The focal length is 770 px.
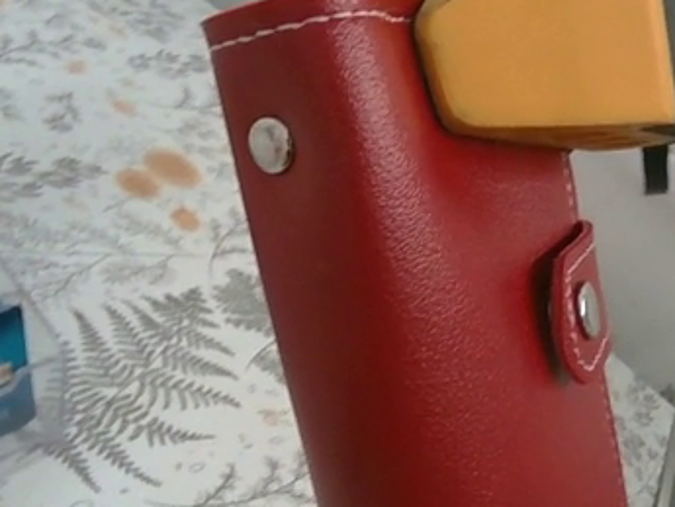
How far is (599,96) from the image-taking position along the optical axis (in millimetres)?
106

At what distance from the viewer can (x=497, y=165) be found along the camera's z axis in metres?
0.113

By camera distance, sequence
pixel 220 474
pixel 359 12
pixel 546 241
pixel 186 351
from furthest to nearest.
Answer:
pixel 186 351 > pixel 220 474 > pixel 546 241 > pixel 359 12

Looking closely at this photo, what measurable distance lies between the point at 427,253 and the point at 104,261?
38.7cm

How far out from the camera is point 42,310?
41.0 cm

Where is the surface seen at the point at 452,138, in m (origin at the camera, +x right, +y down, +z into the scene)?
(0.016, -0.016, 0.106)

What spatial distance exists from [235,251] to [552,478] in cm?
42.9

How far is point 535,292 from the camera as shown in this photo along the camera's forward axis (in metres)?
0.116

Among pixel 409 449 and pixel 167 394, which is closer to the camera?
pixel 409 449

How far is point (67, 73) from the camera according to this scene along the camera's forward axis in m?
0.588

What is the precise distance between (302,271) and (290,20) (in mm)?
31

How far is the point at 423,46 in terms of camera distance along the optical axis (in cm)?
10.1

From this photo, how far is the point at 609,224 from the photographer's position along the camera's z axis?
0.762 metres

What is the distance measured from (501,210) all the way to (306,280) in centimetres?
3.2

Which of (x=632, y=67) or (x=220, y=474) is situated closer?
(x=632, y=67)

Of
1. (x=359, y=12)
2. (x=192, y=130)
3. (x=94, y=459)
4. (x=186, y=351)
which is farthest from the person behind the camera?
(x=192, y=130)

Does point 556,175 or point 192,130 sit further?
point 192,130

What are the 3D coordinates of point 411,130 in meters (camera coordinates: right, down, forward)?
(0.010, -0.016, 0.099)

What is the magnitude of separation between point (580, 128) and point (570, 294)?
0.026 m

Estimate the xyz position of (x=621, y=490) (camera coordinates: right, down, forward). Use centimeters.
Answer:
(5.3, 4.4, 13.7)

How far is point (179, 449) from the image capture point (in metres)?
0.385

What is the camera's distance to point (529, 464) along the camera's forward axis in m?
0.109
